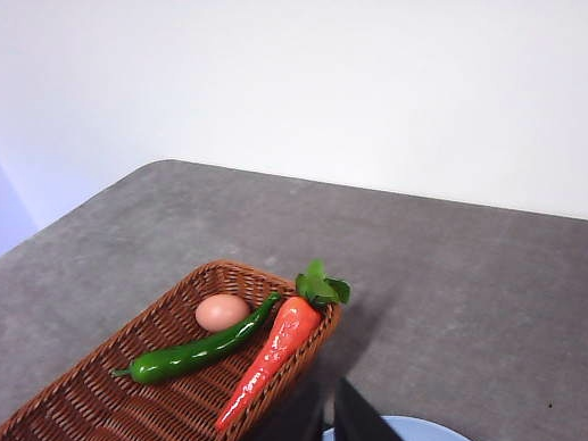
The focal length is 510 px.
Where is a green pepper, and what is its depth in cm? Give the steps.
Location: (156, 366)
Edge pixels: (133, 380), (267, 316)
Apparent size = √((267 - 133)² + (380 - 316)²) = 148 px
Real size ≈ 14.0 cm
Depth = focal length · real size / apparent size = 510 · 14.0 / 148 = 48.2 cm
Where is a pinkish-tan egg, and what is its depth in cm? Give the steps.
Location: (220, 311)
Edge pixels: (198, 322), (242, 300)
Apparent size = √((242 - 198)² + (322 - 300)²) = 49 px
Real size ≈ 5.2 cm
Depth = focal length · real size / apparent size = 510 · 5.2 / 49 = 54.1 cm
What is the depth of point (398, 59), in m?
0.644
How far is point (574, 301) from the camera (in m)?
0.535
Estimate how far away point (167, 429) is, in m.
0.471
